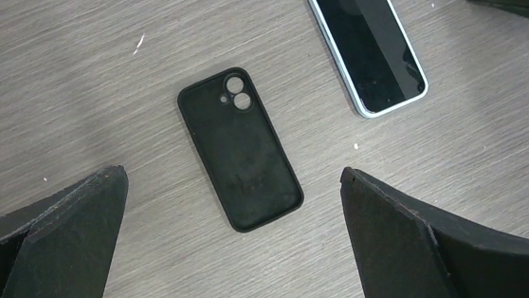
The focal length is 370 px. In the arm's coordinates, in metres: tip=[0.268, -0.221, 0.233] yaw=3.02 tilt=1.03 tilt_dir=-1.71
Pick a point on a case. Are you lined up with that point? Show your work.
Case: pixel (237, 143)
Going straight down, the gripper lands at: (227, 182)
Error right in the image ≈ 0.010 m
Error up in the image ≈ 0.037 m
Image right, in the arm's axes = (cos(yaw), sin(yaw)) = (cos(3.02), sin(3.02)) = (-0.993, 0.121)
Image up, in the arm's axes = (-sin(yaw), cos(yaw)) = (-0.121, -0.993)
Move = error right · image right + error up · image up = 0.010 · (-0.993, 0.121) + 0.037 · (-0.121, -0.993) = (-0.014, -0.036) m
Target = tip + move = (0.268, -0.221) + (-0.014, -0.036) = (0.254, -0.257) m
Distance to move = √((-0.014)² + (-0.036)²) = 0.039 m
Lined up (within 0.02 m)? 0.039 ≥ 0.02, so no
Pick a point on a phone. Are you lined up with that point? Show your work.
Phone: pixel (372, 52)
Going straight down, the gripper lands at: (227, 182)
Error right in the image ≈ 0.143 m
Error up in the image ≈ 0.127 m
Image right, in the arm's axes = (cos(yaw), sin(yaw)) = (cos(3.02), sin(3.02)) = (-0.993, 0.121)
Image up, in the arm's axes = (-sin(yaw), cos(yaw)) = (-0.121, -0.993)
Move = error right · image right + error up · image up = 0.143 · (-0.993, 0.121) + 0.127 · (-0.121, -0.993) = (-0.157, -0.109) m
Target = tip + move = (0.268, -0.221) + (-0.157, -0.109) = (0.111, -0.330) m
Distance to move = √((-0.157)² + (-0.109)²) = 0.191 m
Lined up (within 0.02 m)? 0.191 ≥ 0.02, so no
